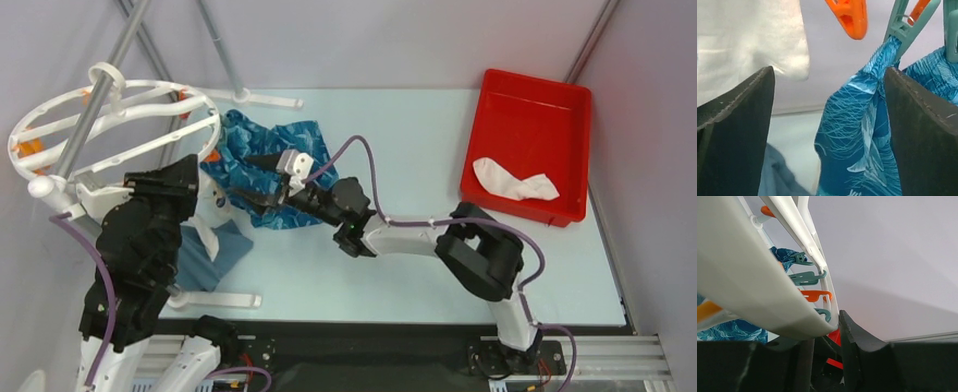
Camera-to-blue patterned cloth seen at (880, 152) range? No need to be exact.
0.21 meters
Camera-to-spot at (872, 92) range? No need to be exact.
0.18 meters
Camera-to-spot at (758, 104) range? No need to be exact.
0.12 meters
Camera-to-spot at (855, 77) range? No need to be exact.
0.18 meters
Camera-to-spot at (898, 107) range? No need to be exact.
0.12 meters
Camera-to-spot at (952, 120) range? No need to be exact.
0.08 meters
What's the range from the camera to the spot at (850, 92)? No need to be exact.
0.18 meters
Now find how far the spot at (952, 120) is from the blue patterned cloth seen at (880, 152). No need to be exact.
0.13 meters
